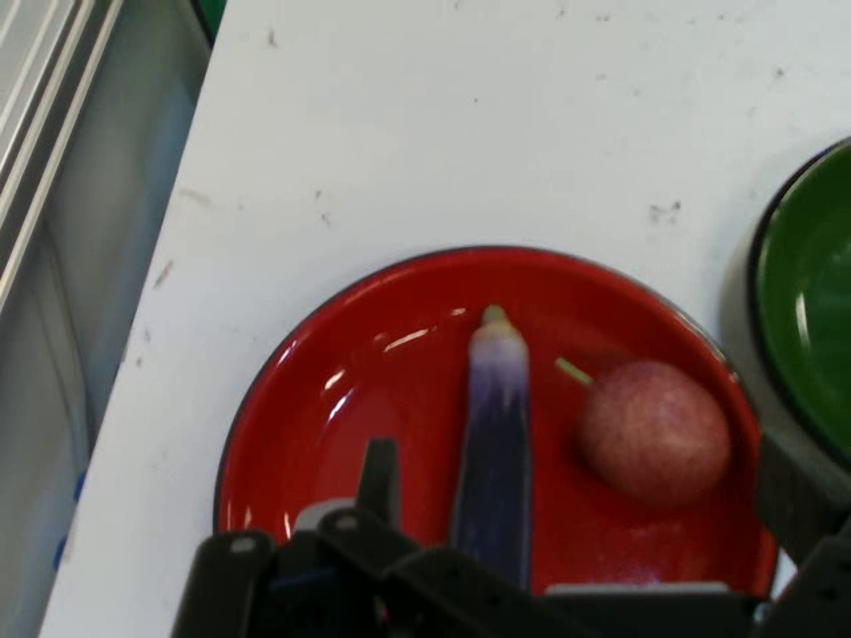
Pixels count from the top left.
Question: Putting the eggplant into the spot the round fruit at [654, 435] currently occupies means moving it which way in the image, left or right?
Answer: right

Question: If the image were flipped only top to bottom, which side of the eggplant would the round fruit at [654, 435] be on, right or left?
Answer: right

Question: If the green plate at [799, 278] were pushed sideways toward the image's middle, would it go right or left?
Answer: left

